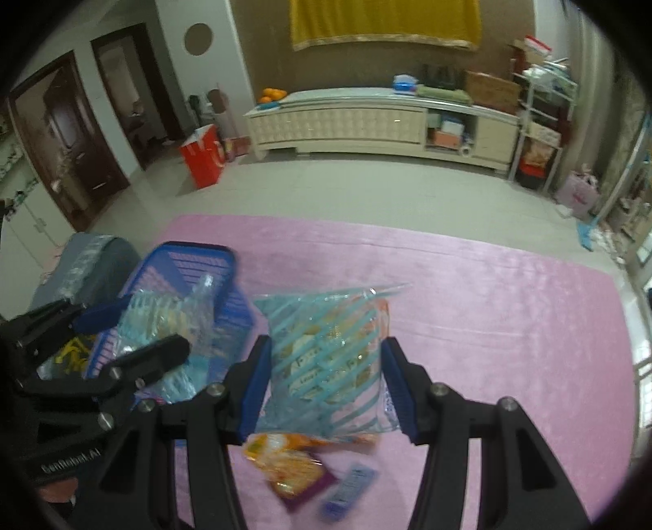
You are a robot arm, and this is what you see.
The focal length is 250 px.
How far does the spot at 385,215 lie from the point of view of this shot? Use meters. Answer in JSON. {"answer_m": 1.106}
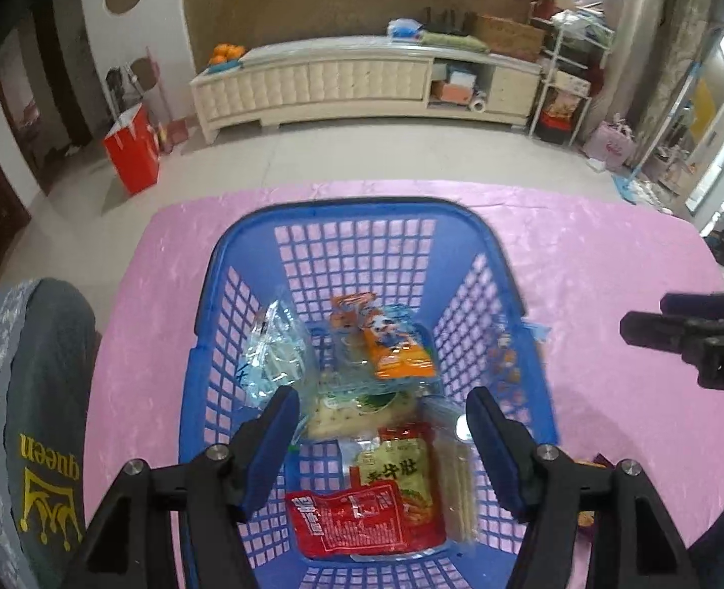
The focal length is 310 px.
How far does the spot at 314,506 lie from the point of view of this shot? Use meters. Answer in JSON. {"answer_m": 0.193}
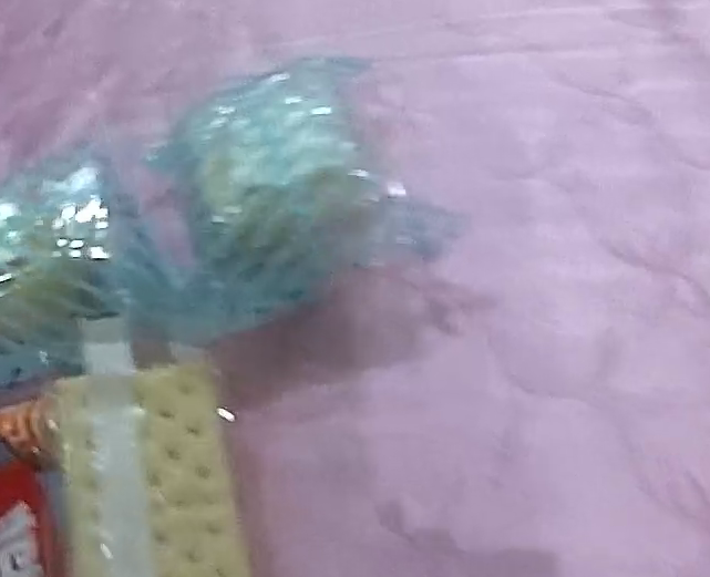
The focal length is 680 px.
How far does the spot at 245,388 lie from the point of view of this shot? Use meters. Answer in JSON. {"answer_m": 0.187}
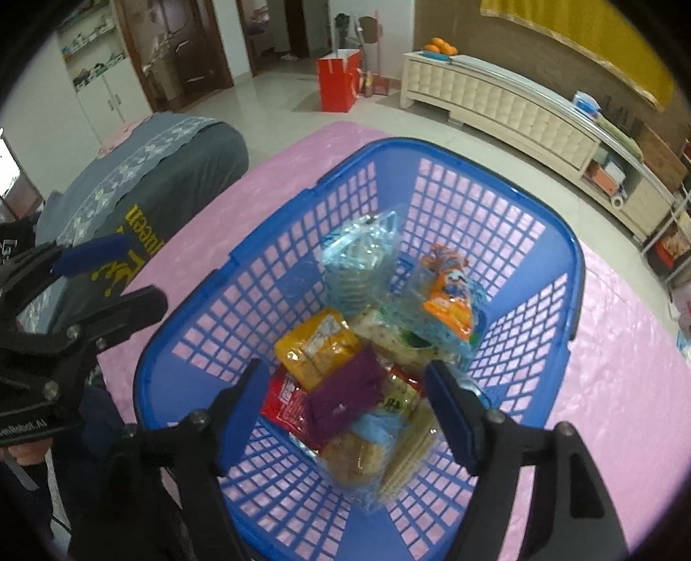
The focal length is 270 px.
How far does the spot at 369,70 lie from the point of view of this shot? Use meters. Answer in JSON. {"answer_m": 1.458}
